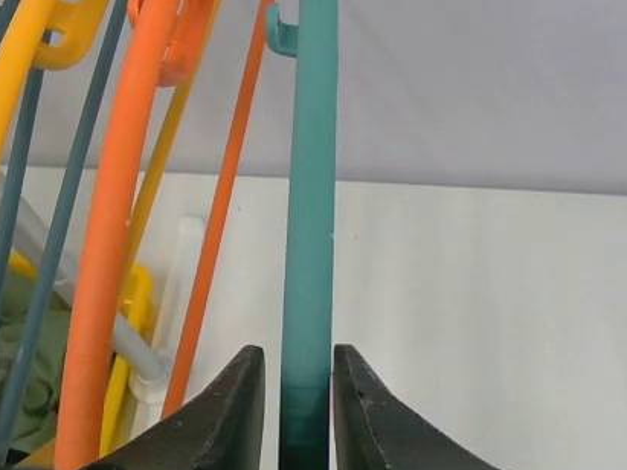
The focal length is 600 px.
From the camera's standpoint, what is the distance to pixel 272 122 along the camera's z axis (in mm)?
651

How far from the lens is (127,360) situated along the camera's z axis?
50.9cm

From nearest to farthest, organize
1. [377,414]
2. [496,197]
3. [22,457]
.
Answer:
1. [377,414]
2. [22,457]
3. [496,197]

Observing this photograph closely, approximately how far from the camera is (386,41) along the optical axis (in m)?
0.541

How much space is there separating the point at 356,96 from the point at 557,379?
0.340 meters

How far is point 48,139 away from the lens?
0.719m

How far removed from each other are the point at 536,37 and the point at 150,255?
44.9cm

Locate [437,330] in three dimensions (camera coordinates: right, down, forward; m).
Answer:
(0.126, 0.098, 0.607)

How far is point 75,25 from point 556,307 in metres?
0.554

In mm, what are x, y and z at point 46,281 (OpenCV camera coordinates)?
(-109, 19, 241)

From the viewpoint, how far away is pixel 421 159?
0.674 meters

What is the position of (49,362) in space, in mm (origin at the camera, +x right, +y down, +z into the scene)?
(-235, 114, 524)

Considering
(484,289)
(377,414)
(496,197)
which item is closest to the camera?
(377,414)

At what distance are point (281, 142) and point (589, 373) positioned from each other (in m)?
0.400

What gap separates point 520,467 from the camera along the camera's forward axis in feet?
1.749

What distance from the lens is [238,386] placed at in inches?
4.30

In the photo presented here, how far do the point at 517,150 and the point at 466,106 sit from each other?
0.089m

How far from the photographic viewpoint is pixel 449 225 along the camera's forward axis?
66.9 centimetres

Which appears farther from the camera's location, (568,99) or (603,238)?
(603,238)

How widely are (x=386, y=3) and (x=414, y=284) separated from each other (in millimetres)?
280

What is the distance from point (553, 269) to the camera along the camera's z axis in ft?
2.078

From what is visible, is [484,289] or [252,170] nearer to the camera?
[484,289]

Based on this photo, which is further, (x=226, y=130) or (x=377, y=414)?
(x=226, y=130)
